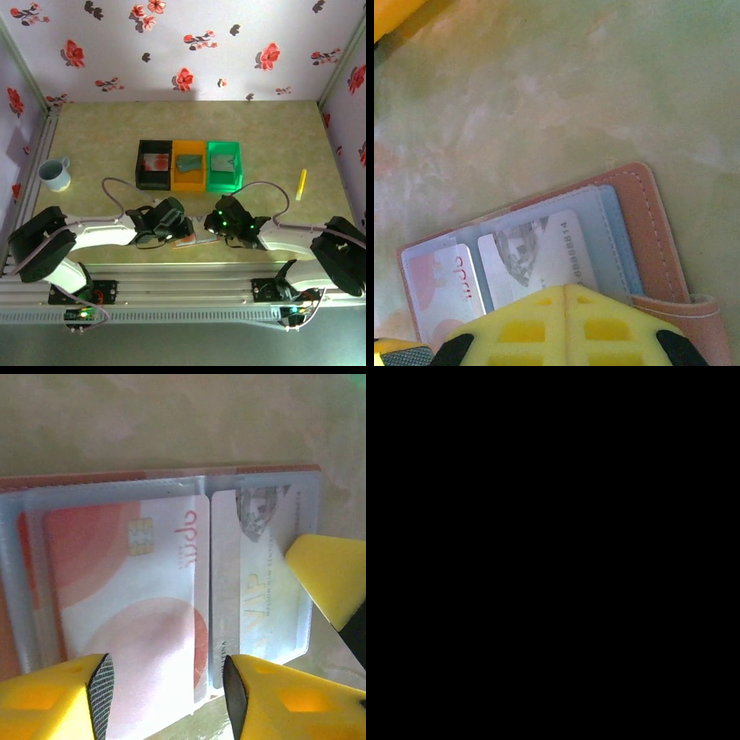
What's the z-distance of the spot at (5,704) from the camera?
60 mm

Please verify whether the lens is less than 230 mm from the credit cards at (128,603).
yes

Quick one: the spot at (155,639) or the spot at (365,385), which is farther out from the camera?
the spot at (365,385)

Of the spot at (249,650) and the spot at (115,539), is the latter farther from the camera?
no

Depth to the spot at (290,514), please.
138 mm

